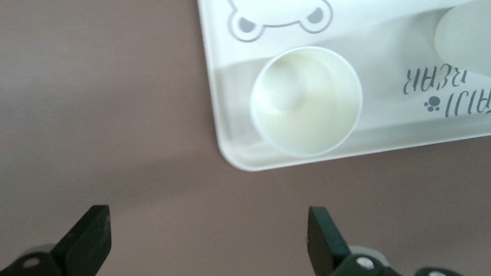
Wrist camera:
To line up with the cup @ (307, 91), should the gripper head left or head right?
right
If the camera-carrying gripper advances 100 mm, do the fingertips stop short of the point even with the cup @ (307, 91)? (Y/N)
Y
